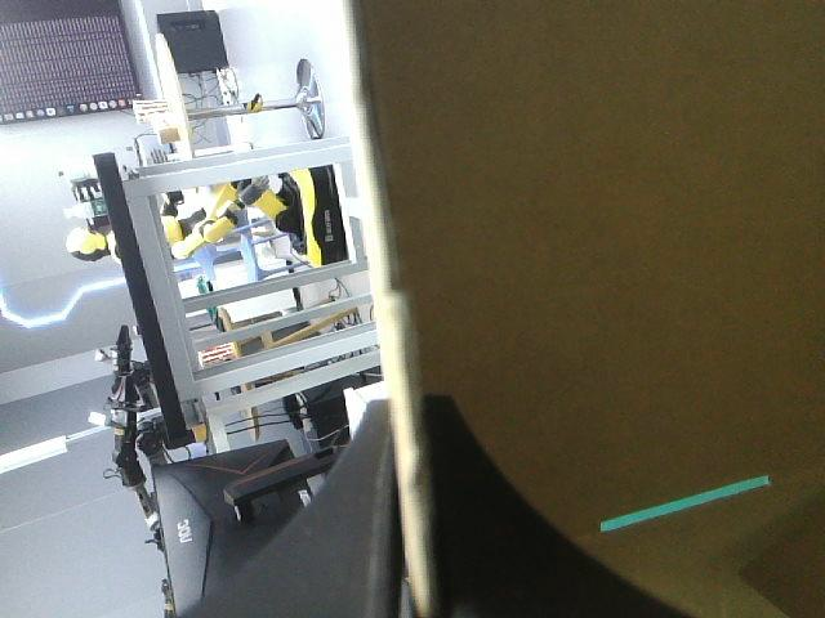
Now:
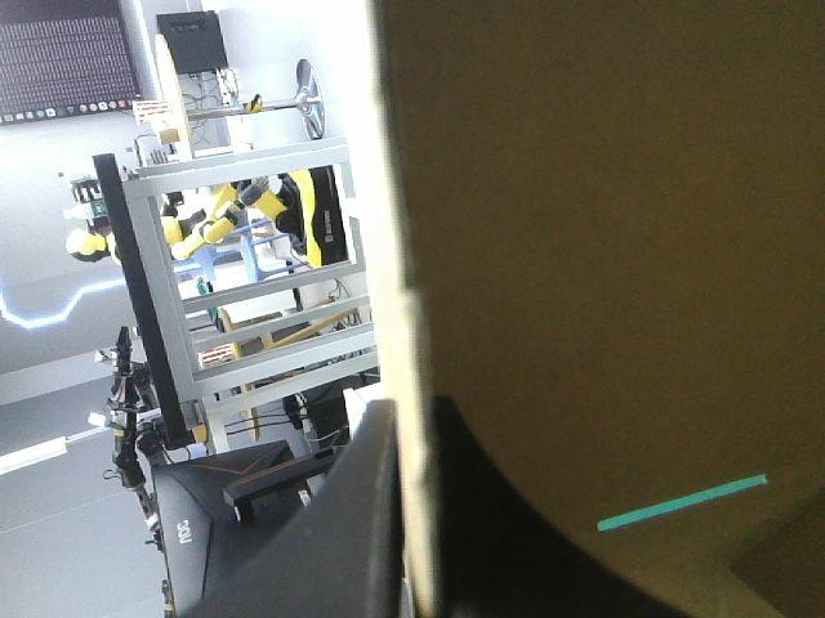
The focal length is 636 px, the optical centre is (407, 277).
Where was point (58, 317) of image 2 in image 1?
[58, 316]
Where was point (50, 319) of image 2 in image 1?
[50, 319]
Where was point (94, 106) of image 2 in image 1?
[94, 105]
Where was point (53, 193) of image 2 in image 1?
[53, 193]
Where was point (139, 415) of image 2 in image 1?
[140, 414]
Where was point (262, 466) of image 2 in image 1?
[262, 466]
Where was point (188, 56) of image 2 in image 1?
[188, 55]
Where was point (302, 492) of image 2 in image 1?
[302, 492]
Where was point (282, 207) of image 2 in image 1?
[283, 207]
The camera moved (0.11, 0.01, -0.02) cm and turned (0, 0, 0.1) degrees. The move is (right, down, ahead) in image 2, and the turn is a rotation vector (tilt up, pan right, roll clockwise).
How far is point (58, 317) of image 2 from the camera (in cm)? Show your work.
In image 1: (58, 316)
Lens distortion: small
With the camera's turn undone = (58, 316) rotated by (0, 0, -0.1) degrees = (58, 317)
Parallax in x = 58 − 58 = 0 px, too small to triangulate
Depth by eye ≈ 438.4 cm
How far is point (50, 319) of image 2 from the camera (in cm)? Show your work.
In image 1: (50, 319)
Lens distortion: small
With the camera's turn undone = (50, 319) rotated by (0, 0, -0.1) degrees = (50, 320)
Parallax in y = 320 − 319 = 1 px, too small to triangulate
Depth by eye ≈ 437.0 cm
